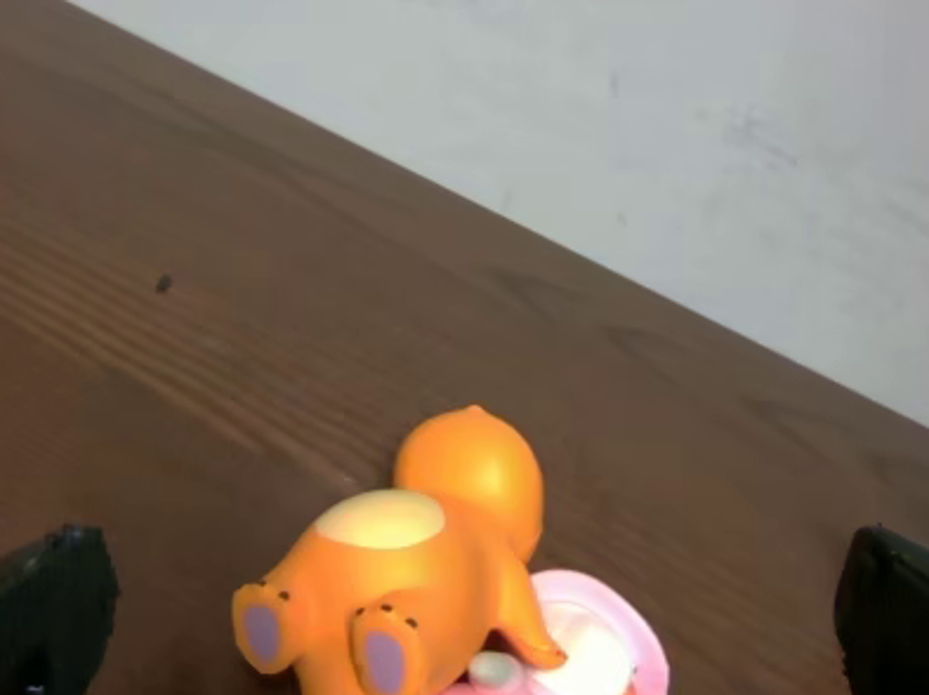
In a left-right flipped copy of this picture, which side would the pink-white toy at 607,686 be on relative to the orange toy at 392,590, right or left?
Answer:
left
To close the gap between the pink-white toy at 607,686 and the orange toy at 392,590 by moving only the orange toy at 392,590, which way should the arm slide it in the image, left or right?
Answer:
right
